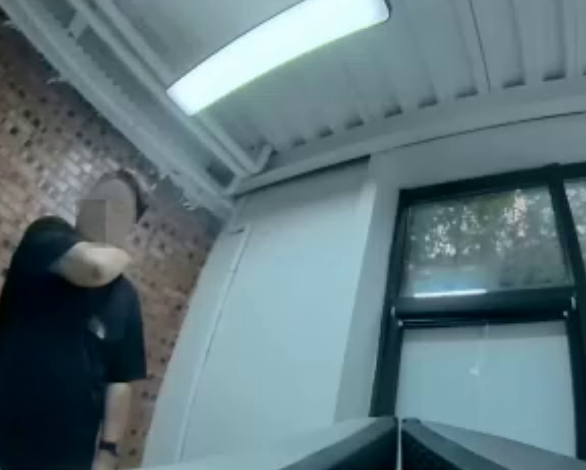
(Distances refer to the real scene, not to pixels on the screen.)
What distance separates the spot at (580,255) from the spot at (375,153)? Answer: 152.8 centimeters
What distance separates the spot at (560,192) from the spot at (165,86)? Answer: 278.9 centimeters
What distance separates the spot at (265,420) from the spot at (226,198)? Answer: 192.2 centimeters
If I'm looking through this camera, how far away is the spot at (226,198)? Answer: 291.2 centimeters
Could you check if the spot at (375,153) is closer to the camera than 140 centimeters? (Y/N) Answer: N
